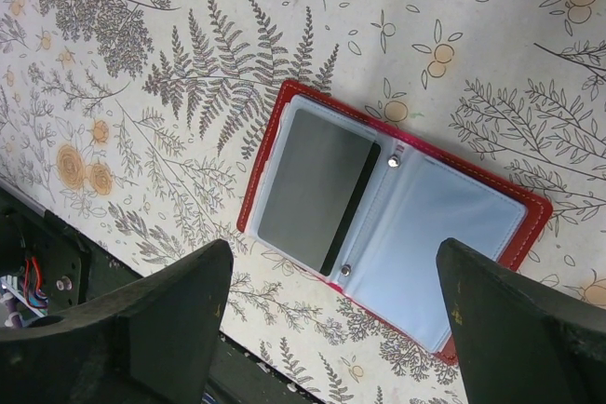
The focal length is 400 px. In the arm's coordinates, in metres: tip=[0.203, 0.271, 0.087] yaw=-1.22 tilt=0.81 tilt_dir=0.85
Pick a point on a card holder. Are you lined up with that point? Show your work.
Card holder: at (402, 197)
Where the gripper would land, going straight down: (398, 209)
Gap right in the image: about 0.002 m
Gap up in the image: about 0.007 m
Image right, in the arm's axes = (cos(yaw), sin(yaw)) = (cos(-1.22), sin(-1.22)) = (0.344, -0.939)
Image up, in the arm's axes = (-sin(yaw), cos(yaw)) = (0.939, 0.344)
Move = gap right * image right + gap up * image up = 0.002 * (0.344, -0.939) + 0.007 * (0.939, 0.344) = (0.007, 0.001) m
Goal = tip + move = (0.203, 0.271) + (0.007, 0.001) = (0.210, 0.272) m
Distance to move = sqrt(0.007^2 + 0.001^2) = 0.007 m
Lined up (within 0.02 m)? 0.007 < 0.02, so yes
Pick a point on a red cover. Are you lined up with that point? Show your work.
Red cover: at (536, 203)
Where the gripper would land, going straight down: (398, 209)
Gap right in the image: about 0.066 m
Gap up in the image: about 0.009 m
Image right, in the arm's axes = (cos(yaw), sin(yaw)) = (cos(-1.22), sin(-1.22)) = (0.344, -0.939)
Image up, in the arm's axes = (-sin(yaw), cos(yaw)) = (0.939, 0.344)
Move = gap right * image right + gap up * image up = 0.066 * (0.344, -0.939) + 0.009 * (0.939, 0.344) = (0.031, -0.059) m
Goal = tip + move = (0.203, 0.271) + (0.031, -0.059) = (0.234, 0.212) m
Distance to move = sqrt(0.031^2 + (-0.059)^2) = 0.067 m
Lined up (within 0.02 m)? 0.067 >= 0.02, so no
